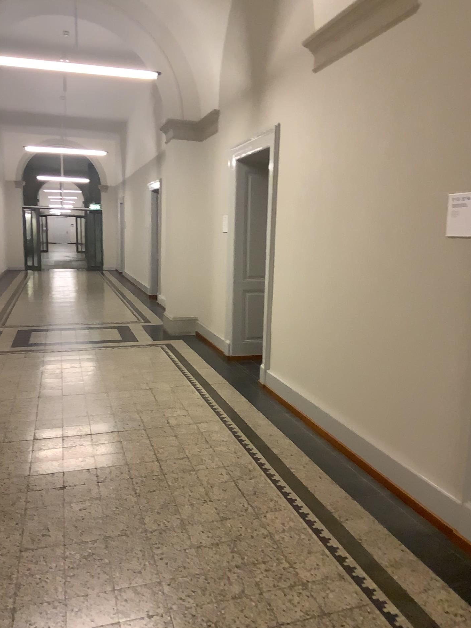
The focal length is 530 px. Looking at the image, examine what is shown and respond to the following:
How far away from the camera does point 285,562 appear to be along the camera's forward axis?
2.48 metres

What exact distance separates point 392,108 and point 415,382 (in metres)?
1.65

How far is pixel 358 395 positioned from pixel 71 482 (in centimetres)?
195

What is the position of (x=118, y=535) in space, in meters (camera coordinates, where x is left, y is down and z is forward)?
(0.59, 1.11, 2.66)

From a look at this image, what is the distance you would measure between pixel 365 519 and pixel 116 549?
1.31 m

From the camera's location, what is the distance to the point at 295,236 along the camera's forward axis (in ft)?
15.1

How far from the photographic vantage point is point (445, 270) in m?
2.78

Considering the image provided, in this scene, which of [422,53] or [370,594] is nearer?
[370,594]

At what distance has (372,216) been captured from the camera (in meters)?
3.43

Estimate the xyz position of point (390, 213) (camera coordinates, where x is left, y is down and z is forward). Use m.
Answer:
(-0.95, -0.62, 3.24)

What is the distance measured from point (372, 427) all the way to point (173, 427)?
1529 mm

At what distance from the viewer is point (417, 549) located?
261 centimetres

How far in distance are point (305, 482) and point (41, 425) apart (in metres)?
2.08

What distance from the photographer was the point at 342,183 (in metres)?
3.78

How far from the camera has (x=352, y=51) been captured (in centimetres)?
364

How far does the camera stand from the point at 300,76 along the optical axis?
14.6 ft

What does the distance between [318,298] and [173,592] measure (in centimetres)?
252

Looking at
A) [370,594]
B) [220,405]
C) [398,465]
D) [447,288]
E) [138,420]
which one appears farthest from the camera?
[220,405]

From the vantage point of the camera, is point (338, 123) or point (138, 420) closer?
point (338, 123)

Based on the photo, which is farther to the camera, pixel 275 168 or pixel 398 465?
pixel 275 168

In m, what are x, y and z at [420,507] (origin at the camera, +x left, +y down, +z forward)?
(-1.02, 1.07, 2.94)

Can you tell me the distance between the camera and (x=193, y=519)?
2823mm

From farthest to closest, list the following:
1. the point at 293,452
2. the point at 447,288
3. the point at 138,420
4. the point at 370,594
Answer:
the point at 138,420, the point at 293,452, the point at 447,288, the point at 370,594
